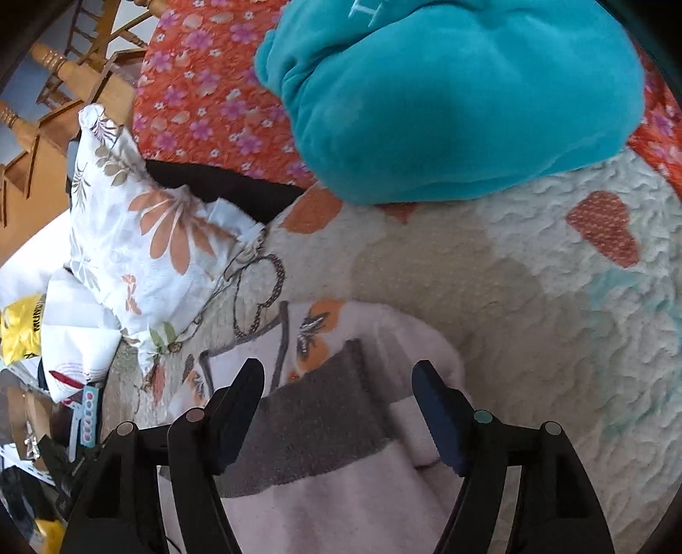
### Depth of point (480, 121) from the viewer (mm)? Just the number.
106

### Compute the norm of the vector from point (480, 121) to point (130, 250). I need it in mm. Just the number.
431

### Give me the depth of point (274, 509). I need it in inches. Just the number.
5.8

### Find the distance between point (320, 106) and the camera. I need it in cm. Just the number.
14.9

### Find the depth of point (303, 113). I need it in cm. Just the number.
16.4

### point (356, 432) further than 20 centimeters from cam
No.

